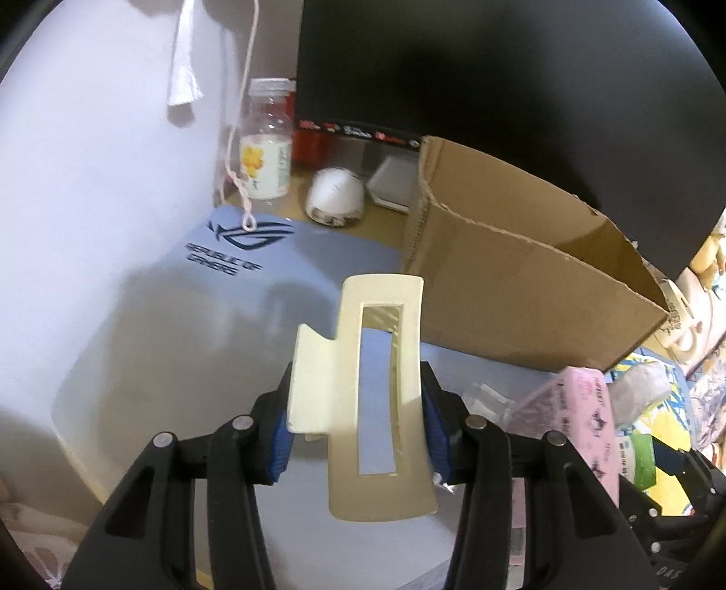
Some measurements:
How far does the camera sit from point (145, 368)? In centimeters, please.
around 14.6 cm
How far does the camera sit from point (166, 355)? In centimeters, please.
around 15.7 cm
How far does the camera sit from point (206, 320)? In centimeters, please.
around 18.3 cm
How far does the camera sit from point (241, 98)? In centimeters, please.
around 28.1 cm
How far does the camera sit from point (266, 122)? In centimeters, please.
around 22.6 cm
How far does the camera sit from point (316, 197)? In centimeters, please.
around 27.9 cm
